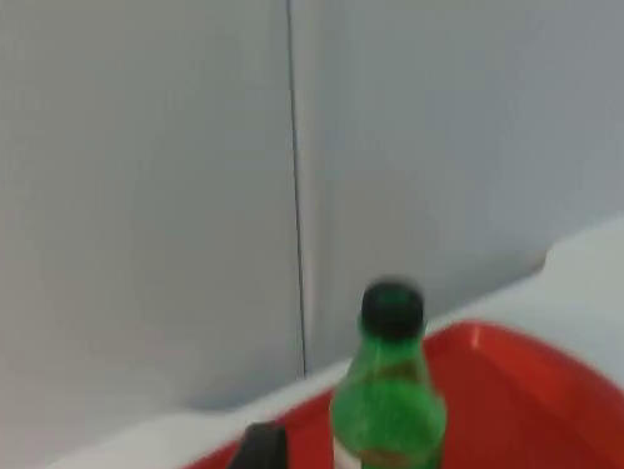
Prompt: checking depth order, the spot at pixel [163, 34] or the spot at pixel [312, 199] nearer the camera? Tell me briefly.
Response: That's the spot at pixel [163, 34].

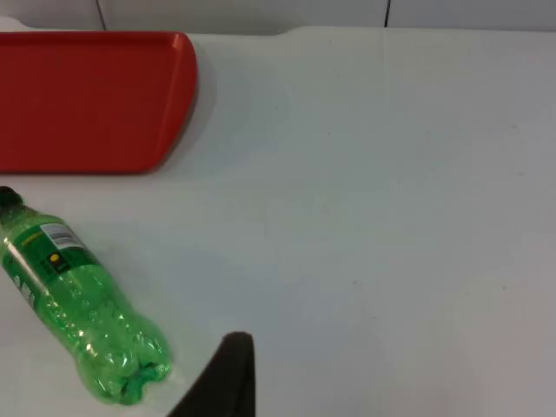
Prompt: checking depth order, the spot at pixel [20, 289] or the spot at pixel [232, 356] nearer the camera? Tell me briefly.
Response: That's the spot at pixel [232, 356].

